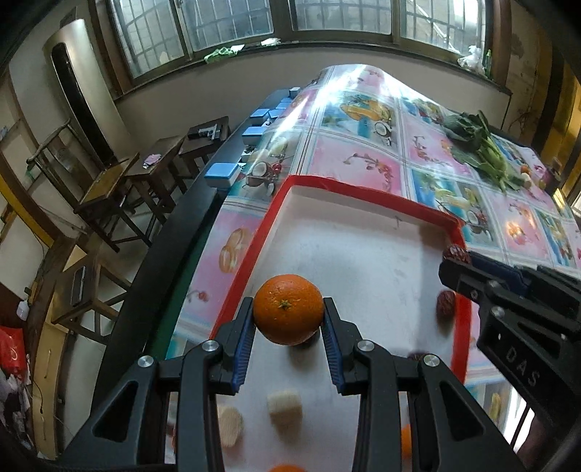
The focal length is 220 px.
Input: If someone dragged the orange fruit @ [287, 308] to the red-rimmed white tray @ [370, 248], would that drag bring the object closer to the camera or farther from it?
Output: Farther.
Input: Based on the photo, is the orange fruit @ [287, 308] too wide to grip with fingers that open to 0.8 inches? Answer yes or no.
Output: Yes.
